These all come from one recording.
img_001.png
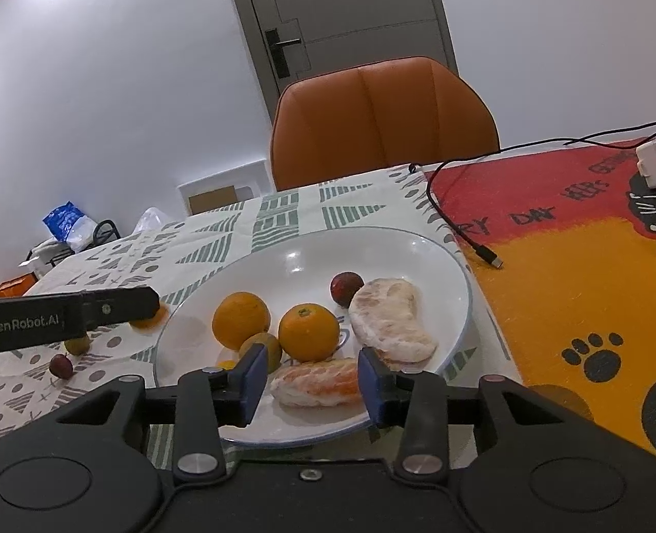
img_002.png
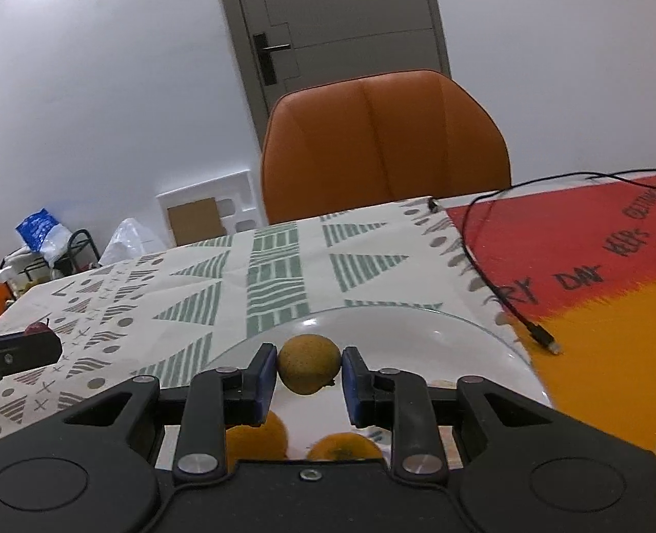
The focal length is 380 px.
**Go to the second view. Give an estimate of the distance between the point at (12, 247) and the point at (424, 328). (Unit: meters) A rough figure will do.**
2.44

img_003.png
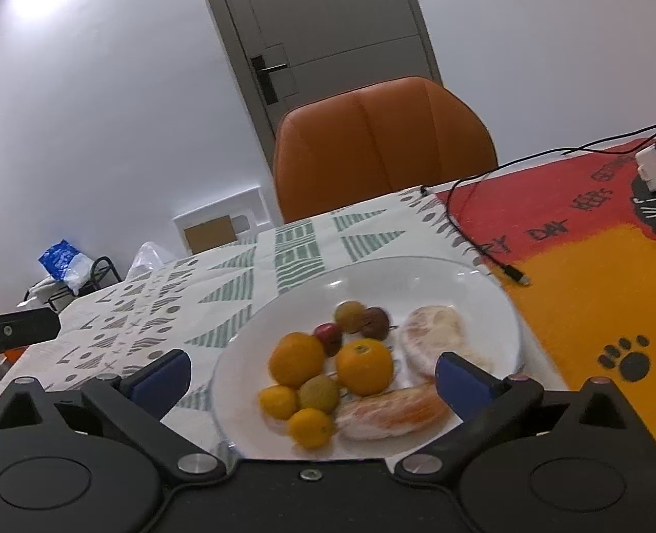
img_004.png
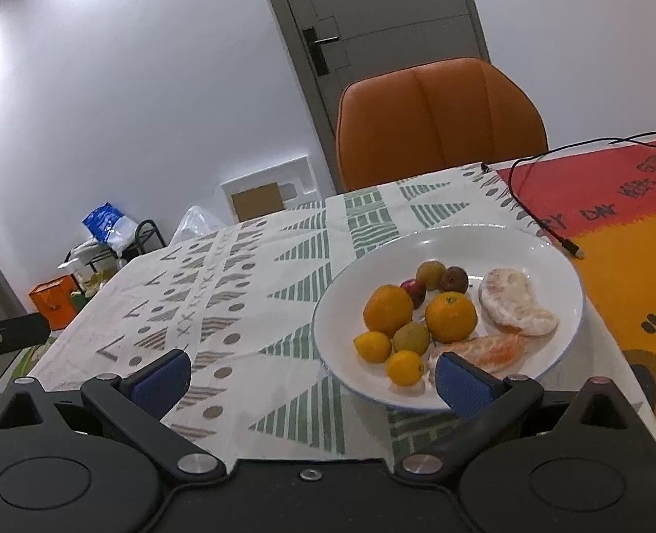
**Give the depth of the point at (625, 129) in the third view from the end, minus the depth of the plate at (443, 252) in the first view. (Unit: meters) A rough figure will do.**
0.33

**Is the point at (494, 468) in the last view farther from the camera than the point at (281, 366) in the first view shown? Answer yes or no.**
No

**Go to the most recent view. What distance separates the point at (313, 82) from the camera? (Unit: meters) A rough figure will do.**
1.59

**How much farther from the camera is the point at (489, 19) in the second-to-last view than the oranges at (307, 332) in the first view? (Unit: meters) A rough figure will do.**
0.72

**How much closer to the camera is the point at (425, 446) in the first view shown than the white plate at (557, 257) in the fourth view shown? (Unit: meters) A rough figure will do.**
0.20

